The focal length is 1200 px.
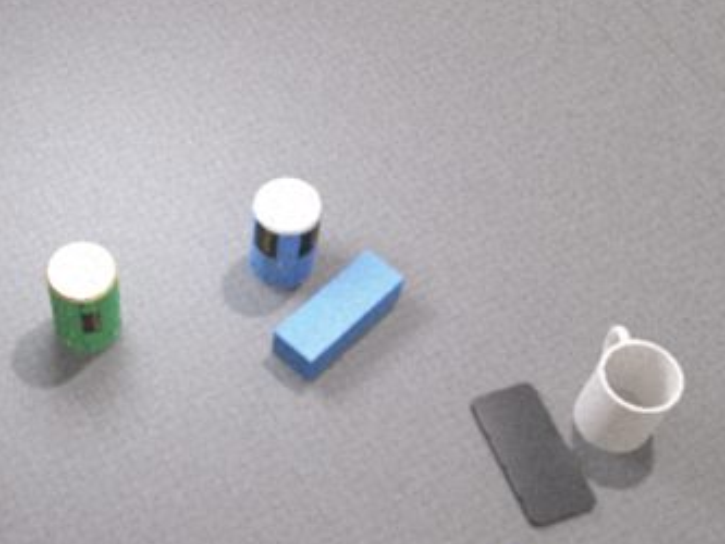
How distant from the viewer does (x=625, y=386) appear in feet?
4.386

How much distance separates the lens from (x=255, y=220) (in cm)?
129.1

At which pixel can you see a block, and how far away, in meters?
[336, 314], 1.301 meters

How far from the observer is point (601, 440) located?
1.288m

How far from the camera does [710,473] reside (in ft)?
4.268

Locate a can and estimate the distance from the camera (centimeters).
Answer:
(83, 297), 119.6 centimeters

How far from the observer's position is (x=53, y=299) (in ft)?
3.985

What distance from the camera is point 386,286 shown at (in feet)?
4.363

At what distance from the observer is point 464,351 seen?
53.05 inches
